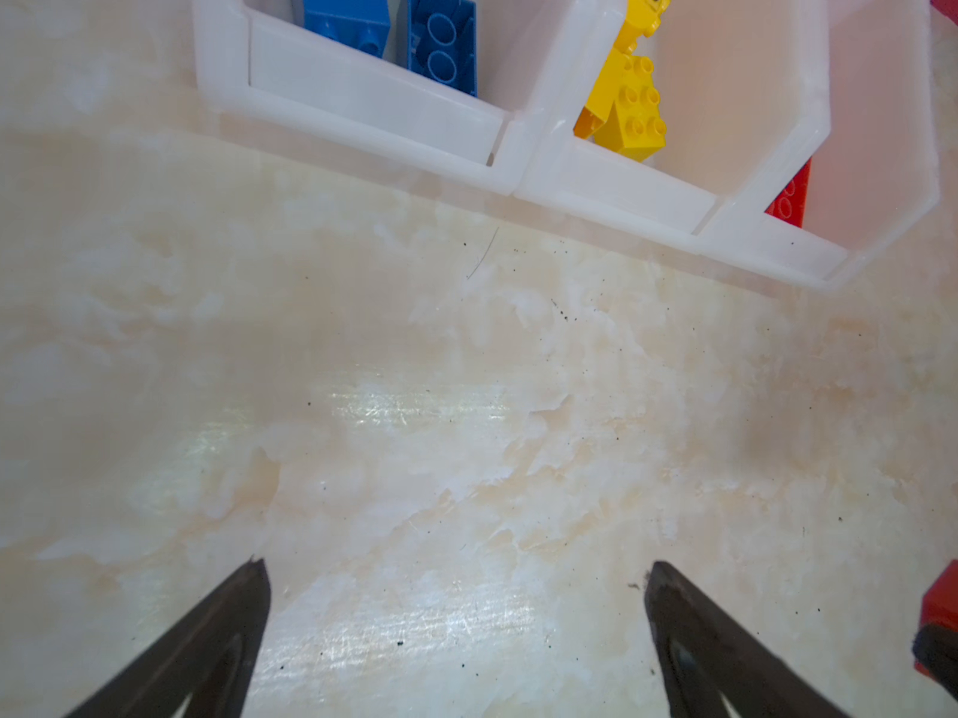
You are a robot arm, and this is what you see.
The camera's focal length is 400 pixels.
If the blue brick at (438,53) and the yellow lego at (634,130) were packed in a box in reverse order from how the photo shows them, which side would the blue brick at (438,53) be on, left or right?

Right

Picture this frame reflected across its horizontal center line. On which side of the yellow lego at (634,130), left or right, does the blue brick at (438,53) land?

Left

